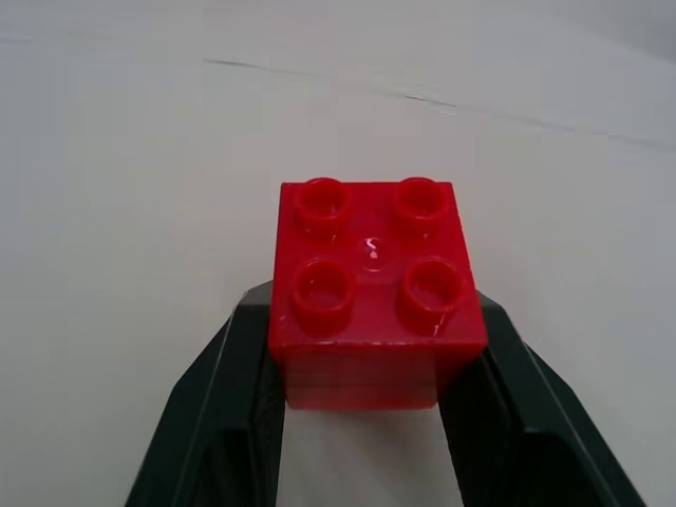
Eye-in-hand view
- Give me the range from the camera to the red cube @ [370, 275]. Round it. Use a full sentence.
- The estimated depth of the red cube @ [370, 275] from the camera is 7cm.
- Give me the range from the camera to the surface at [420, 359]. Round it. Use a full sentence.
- The estimated depth of the surface at [420, 359] from the camera is 7cm.
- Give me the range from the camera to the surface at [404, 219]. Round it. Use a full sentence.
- The estimated depth of the surface at [404, 219] from the camera is 7cm.
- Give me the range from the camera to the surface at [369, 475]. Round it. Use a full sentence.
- The estimated depth of the surface at [369, 475] from the camera is 8cm.
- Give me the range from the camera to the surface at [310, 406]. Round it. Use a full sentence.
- The estimated depth of the surface at [310, 406] from the camera is 8cm.
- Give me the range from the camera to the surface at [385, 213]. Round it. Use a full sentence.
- The estimated depth of the surface at [385, 213] from the camera is 7cm.
